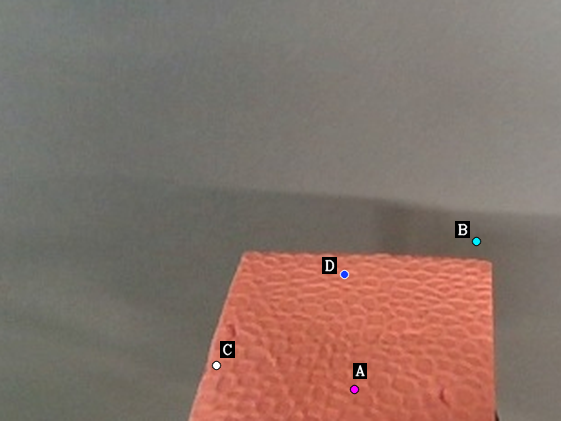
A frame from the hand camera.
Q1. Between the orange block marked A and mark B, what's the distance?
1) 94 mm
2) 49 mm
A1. 1)

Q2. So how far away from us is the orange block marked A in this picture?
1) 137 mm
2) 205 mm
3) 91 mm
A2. 1)

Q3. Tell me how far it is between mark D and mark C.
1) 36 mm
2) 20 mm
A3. 1)

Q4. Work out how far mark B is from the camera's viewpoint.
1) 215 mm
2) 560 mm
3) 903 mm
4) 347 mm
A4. 1)

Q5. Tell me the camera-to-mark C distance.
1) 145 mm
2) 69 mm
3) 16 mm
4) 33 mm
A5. 1)

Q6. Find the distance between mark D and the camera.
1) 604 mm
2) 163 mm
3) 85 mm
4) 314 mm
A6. 2)

